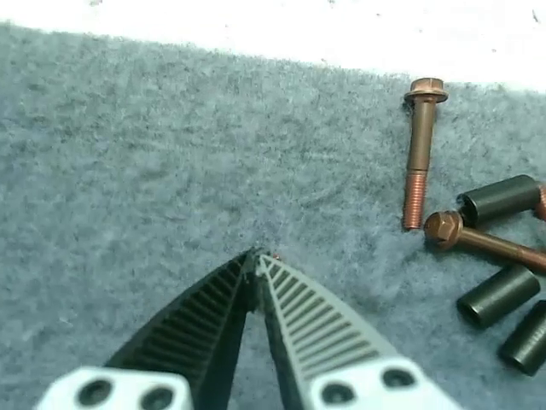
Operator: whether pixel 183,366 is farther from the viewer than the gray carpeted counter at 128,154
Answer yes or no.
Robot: no
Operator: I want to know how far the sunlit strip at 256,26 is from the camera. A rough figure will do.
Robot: 20 cm
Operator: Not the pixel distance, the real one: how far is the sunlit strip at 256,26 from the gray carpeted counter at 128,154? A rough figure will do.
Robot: 9 cm
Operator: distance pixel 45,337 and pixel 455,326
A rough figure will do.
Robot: 20 cm
